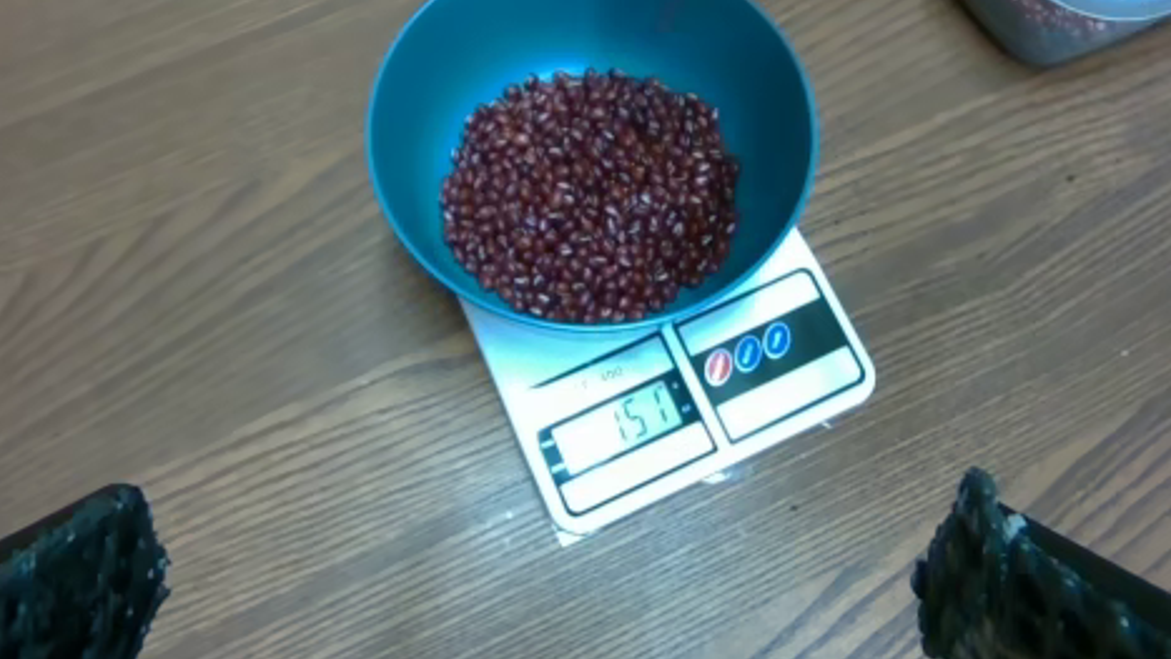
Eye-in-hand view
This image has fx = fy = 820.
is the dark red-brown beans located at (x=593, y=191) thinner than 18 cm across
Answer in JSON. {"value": true}
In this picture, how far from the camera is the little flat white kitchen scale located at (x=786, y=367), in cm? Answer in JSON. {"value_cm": 35.0}
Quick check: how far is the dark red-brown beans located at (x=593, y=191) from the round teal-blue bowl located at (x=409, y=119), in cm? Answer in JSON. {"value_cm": 8.1}
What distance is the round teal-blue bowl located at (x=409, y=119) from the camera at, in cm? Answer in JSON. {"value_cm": 33.3}
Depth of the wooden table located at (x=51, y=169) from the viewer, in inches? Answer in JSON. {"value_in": 16.4}
